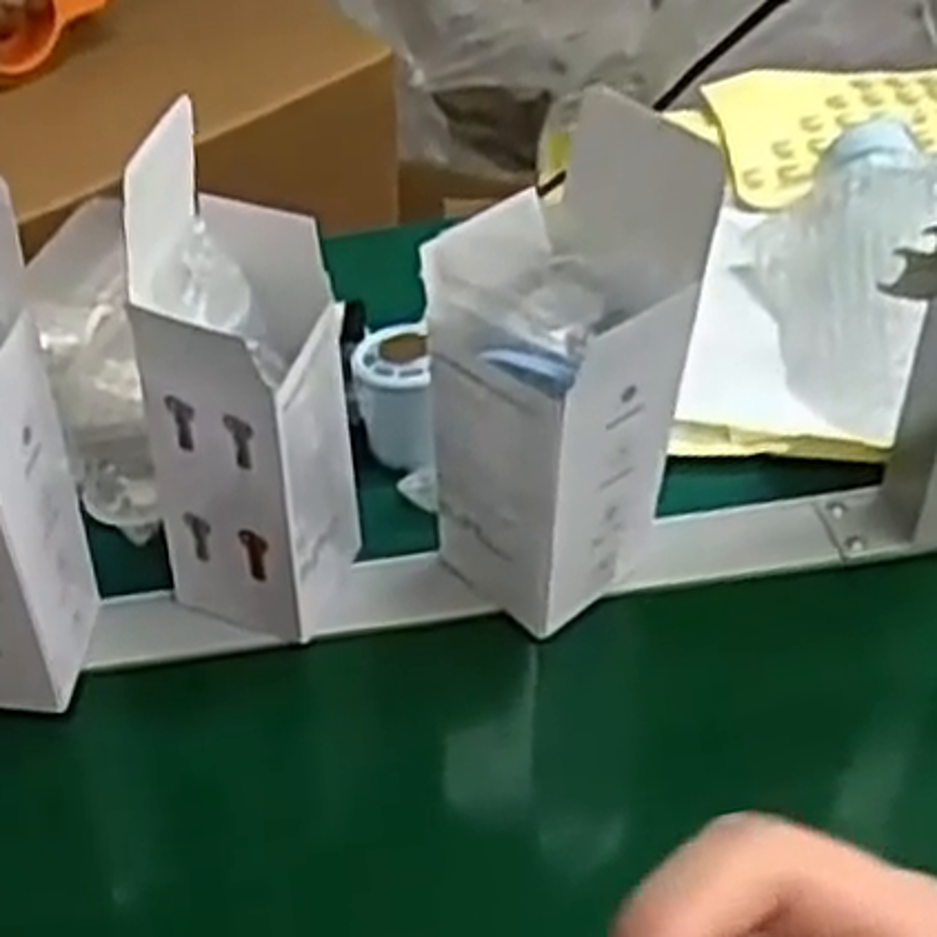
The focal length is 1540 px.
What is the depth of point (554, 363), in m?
0.63
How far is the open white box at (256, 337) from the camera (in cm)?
69.2
